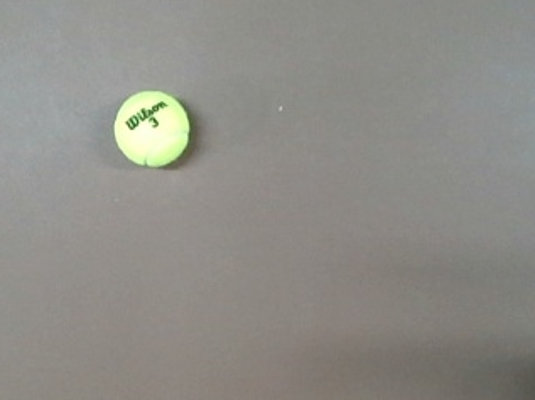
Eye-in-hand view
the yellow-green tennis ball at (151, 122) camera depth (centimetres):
58.0
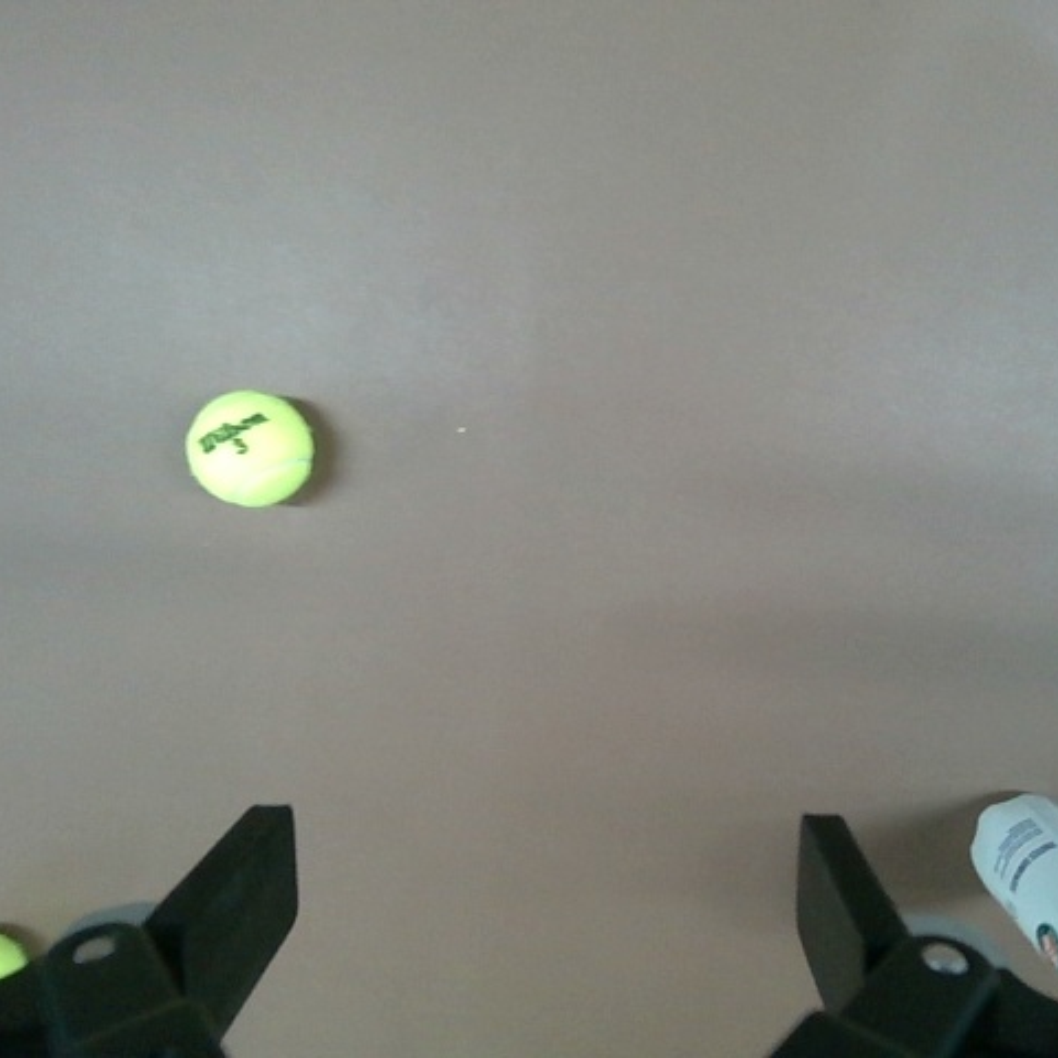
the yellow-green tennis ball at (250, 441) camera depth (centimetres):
48.1
